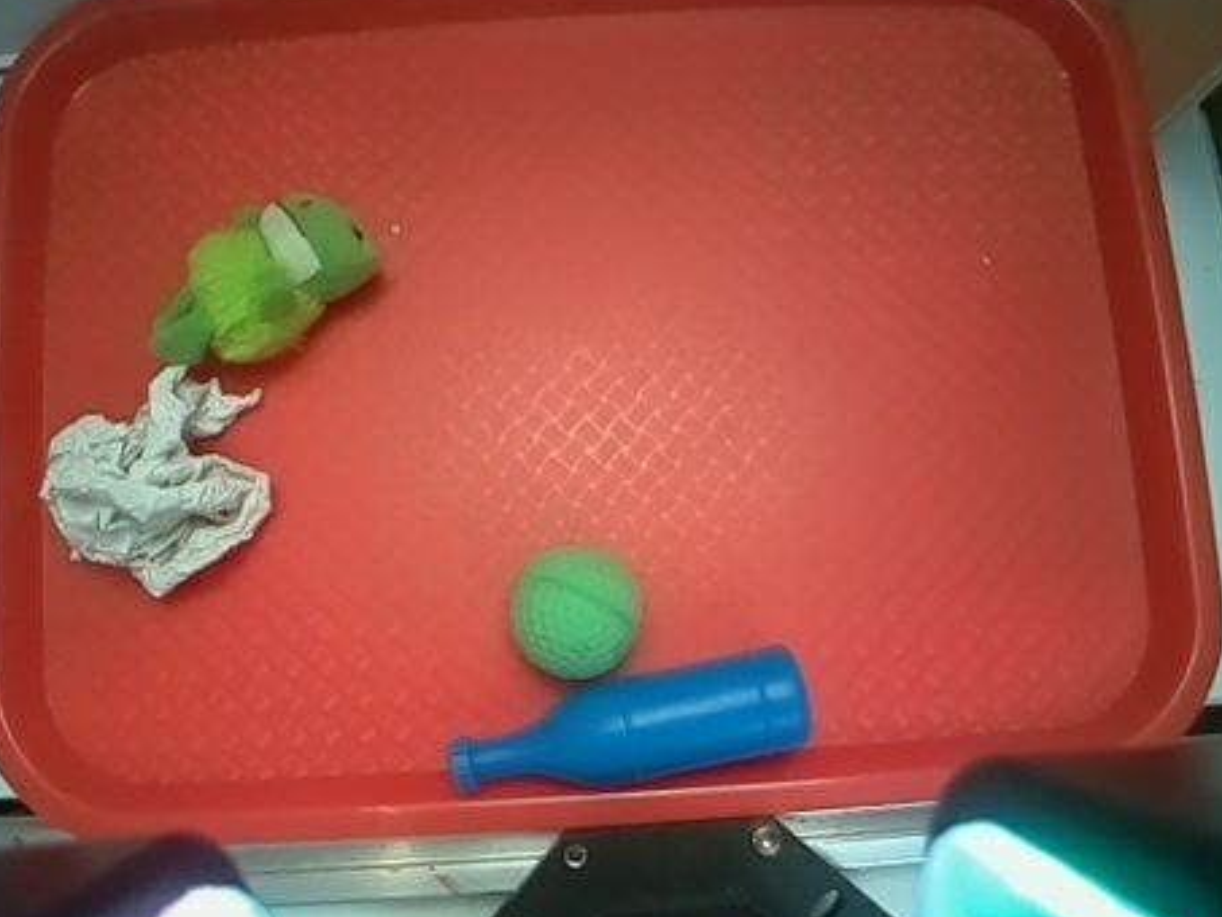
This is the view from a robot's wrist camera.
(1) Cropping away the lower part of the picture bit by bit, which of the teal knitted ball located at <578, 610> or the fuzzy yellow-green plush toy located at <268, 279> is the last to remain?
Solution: The fuzzy yellow-green plush toy
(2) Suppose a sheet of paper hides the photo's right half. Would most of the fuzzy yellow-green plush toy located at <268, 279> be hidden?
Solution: No
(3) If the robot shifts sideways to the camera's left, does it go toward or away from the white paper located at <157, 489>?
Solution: Toward
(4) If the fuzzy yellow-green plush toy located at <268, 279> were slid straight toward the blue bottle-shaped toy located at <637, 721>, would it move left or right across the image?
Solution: Right
